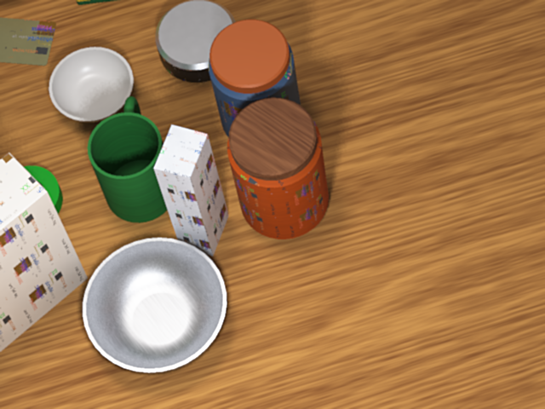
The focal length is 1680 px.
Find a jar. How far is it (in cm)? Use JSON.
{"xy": [278, 168], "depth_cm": 152.9}
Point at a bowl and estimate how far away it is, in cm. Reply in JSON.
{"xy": [154, 305], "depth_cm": 162.9}
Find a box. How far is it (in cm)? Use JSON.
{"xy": [192, 188], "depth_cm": 151.8}
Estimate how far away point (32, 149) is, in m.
1.721
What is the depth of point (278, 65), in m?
1.589
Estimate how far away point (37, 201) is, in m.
1.479
